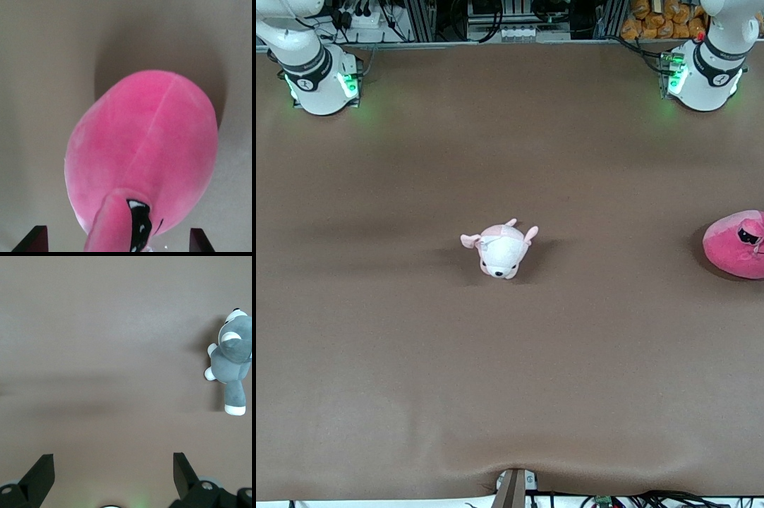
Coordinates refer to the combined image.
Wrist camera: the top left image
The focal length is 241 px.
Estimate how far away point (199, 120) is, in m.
0.20
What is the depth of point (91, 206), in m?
0.19
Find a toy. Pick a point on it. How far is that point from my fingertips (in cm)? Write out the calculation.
Where the fingertips would meet: pixel (119, 242), depth ≈ 16.4 cm
Toy: pixel (144, 155), depth ≈ 17.6 cm
Ahead = object depth - fingertip depth = 17.6 - 16.4 = 1.2 cm
Right of the fingertips ≈ 1.8 cm
Down from the fingertips ≈ -5.9 cm
Total distance = √(ahead² + right² + down²) = √(1.2² + 1.8² + (-5.9)²) = 6.3 cm
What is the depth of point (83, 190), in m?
0.20
